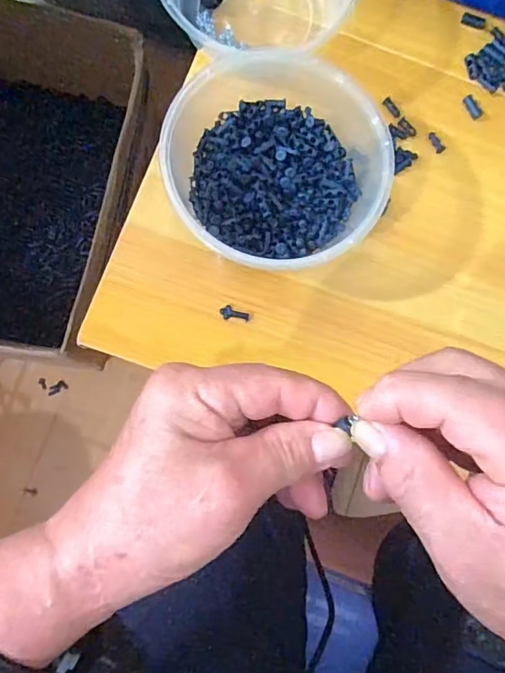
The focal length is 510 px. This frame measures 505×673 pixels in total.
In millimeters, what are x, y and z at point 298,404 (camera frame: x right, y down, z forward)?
(19, 28, 208)

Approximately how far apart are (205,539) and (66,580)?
0.051 metres

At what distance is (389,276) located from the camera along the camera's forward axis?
1.173 feet

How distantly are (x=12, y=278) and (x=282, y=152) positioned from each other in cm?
66.7

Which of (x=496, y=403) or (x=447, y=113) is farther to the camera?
(x=447, y=113)

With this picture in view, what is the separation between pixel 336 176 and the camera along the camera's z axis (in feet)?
1.141

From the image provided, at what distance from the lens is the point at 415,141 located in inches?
14.90

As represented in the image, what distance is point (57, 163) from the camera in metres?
0.868

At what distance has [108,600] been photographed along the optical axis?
183mm

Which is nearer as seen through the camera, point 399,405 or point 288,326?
point 399,405

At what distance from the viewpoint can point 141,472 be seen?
0.184m

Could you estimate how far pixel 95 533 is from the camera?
0.181 m

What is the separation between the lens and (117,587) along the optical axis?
18.1cm

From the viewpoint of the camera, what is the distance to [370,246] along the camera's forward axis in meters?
0.361

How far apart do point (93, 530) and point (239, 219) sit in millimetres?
224

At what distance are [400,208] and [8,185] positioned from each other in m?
0.701

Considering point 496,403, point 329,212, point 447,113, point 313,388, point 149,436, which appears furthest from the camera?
point 447,113

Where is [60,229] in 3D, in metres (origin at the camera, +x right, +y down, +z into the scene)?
(-0.338, -0.188, 0.888)

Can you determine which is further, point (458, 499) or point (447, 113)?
point (447, 113)

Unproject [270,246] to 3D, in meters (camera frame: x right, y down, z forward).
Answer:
(0.012, -0.061, 0.340)

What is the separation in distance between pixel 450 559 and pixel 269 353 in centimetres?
19.7

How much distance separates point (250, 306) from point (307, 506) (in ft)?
0.553

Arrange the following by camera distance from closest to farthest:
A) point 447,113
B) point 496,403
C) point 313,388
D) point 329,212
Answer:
point 496,403 < point 313,388 < point 329,212 < point 447,113
